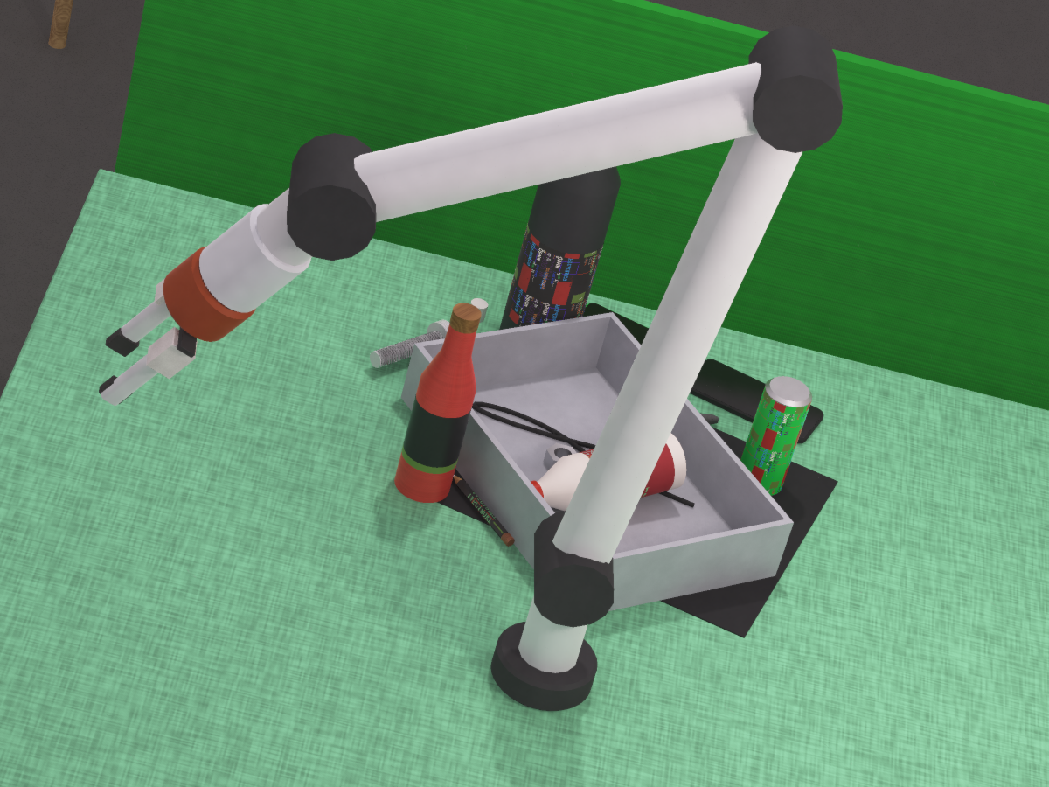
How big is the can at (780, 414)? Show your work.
Actual size: about 12.1 cm
Endpoints: (758, 480), (793, 378)
Size in pixels = sqrt((793 - 758)^2 + (480 - 378)^2) = 108 px
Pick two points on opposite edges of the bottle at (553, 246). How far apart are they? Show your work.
Actual size: about 8.7 cm
Endpoints: (524, 238), (599, 259)
Size in pixels = sqrt((599 - 524)^2 + (259 - 238)^2) = 78 px
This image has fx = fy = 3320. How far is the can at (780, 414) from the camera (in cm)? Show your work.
Depth = focal length * actual size / size in pixels = 3320 * 12.1 / 108 = 372.0 cm
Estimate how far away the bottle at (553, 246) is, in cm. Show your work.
Depth = focal length * actual size / size in pixels = 3320 * 8.7 / 78 = 370.3 cm
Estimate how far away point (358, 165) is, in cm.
292.2
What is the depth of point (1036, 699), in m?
3.495
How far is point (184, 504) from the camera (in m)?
3.438
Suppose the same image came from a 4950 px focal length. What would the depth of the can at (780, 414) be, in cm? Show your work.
Depth = focal length * actual size / size in pixels = 4950 * 12.1 / 108 = 554.6 cm
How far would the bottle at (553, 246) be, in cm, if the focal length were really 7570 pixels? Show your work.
Depth = focal length * actual size / size in pixels = 7570 * 8.7 / 78 = 844.3 cm
